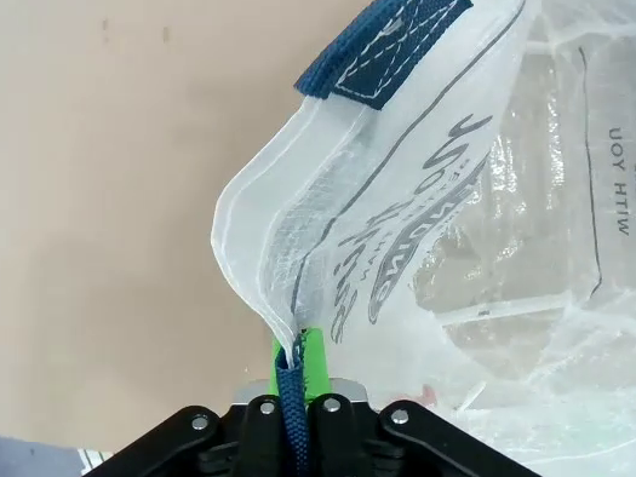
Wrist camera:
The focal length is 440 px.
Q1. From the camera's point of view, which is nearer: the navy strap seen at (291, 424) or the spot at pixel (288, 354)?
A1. navy strap seen at (291, 424)

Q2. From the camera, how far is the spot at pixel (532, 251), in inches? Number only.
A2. 13

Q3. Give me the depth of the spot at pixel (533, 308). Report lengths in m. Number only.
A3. 0.32

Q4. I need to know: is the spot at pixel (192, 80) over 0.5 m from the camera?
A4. No.

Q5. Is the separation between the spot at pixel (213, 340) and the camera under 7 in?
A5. No.

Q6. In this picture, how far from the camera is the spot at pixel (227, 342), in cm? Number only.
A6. 37

